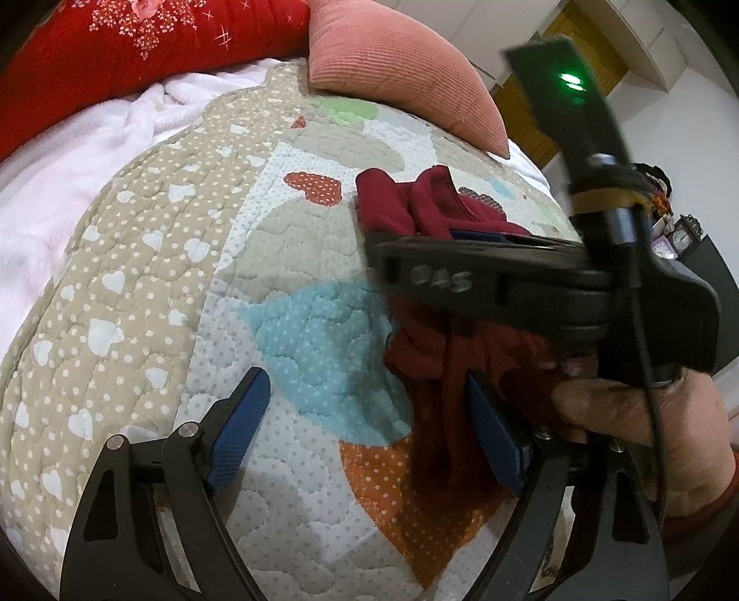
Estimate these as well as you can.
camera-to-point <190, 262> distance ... 12.0 cm
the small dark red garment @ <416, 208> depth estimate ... 18.1 cm
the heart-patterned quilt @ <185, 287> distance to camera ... 11.3 cm
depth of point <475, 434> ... 10.7 cm
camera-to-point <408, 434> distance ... 12.2 cm
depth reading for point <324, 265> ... 15.8 cm
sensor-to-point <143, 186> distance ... 12.2 cm
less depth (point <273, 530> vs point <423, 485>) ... point <273, 530>
